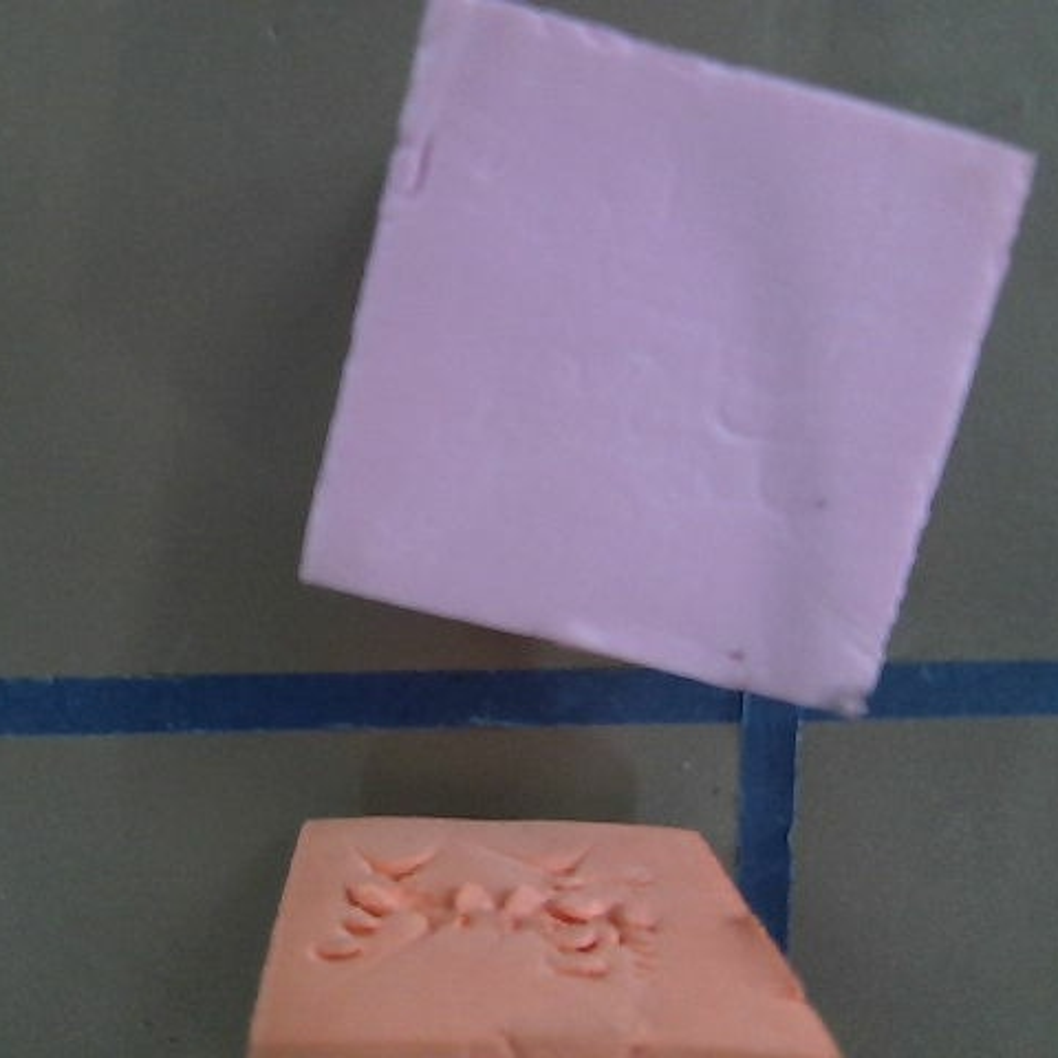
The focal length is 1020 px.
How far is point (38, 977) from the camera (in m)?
0.174
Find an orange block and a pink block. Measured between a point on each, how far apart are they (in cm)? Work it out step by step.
Orange block: pixel (430, 937), depth ≈ 12.0 cm
Pink block: pixel (682, 292), depth ≈ 10.1 cm
Difference across the image ≈ 7.5 cm
Depth difference = 12.0 - 10.1 = 1.9 cm
Distance = sqrt(difference across the image^2 + depth difference^2) = sqrt(7.5^2 + 1.9^2) = 7.7 cm
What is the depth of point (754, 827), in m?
0.175
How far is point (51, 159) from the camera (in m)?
0.154
